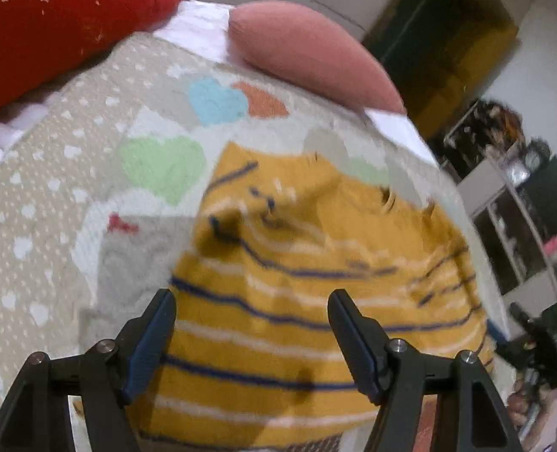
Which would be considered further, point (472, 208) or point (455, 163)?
point (455, 163)

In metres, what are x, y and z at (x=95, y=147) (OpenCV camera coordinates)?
(-0.159, -0.069, 0.180)

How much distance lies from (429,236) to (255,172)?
246 mm

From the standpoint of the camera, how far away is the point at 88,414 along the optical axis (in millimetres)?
38

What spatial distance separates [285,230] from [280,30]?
0.379 m

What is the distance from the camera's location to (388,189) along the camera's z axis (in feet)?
1.169

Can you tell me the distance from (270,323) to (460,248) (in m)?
0.298

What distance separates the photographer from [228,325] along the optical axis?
0.427 ft

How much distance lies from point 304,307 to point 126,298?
0.116 metres

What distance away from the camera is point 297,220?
21.9 cm

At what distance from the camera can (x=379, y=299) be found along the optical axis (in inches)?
7.51

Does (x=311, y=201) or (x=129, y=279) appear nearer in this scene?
(x=129, y=279)

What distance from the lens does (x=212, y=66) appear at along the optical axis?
13.57 inches

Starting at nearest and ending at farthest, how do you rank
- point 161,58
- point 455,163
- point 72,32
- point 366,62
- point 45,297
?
point 45,297
point 72,32
point 161,58
point 366,62
point 455,163

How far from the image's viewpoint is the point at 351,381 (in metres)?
0.140

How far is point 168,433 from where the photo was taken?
0.083 meters

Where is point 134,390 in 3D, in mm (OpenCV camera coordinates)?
(-41, 50, 58)

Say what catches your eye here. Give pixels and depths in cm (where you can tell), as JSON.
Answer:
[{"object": "red flowered pillow", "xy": [21, 23]}, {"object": "pink pillow", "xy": [311, 53], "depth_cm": 40.1}, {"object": "heart-patterned quilt", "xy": [42, 236], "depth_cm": 12.2}]
